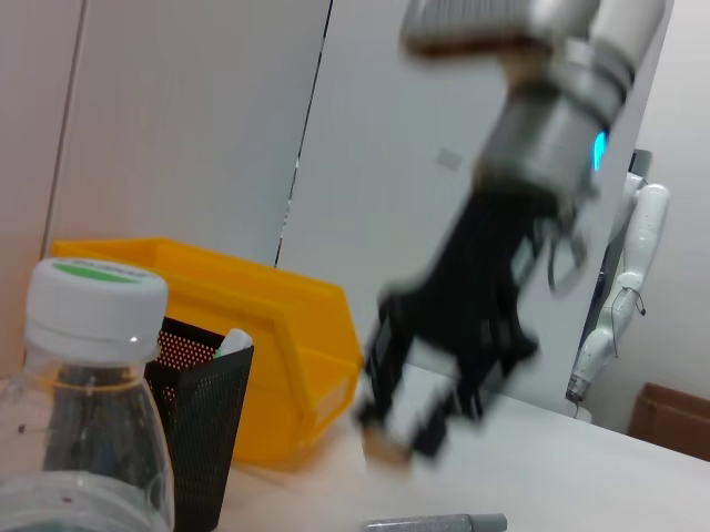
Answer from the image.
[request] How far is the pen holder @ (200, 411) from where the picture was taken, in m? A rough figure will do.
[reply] about 0.34 m
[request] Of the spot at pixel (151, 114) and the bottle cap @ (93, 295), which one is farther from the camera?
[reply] the spot at pixel (151, 114)
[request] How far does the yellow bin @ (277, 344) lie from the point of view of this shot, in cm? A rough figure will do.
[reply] about 45 cm
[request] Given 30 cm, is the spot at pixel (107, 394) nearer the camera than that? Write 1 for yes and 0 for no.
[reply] 1
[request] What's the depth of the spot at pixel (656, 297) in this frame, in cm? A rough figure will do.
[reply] about 251 cm
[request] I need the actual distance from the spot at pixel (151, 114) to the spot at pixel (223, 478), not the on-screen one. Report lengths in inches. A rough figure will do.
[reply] about 14 in
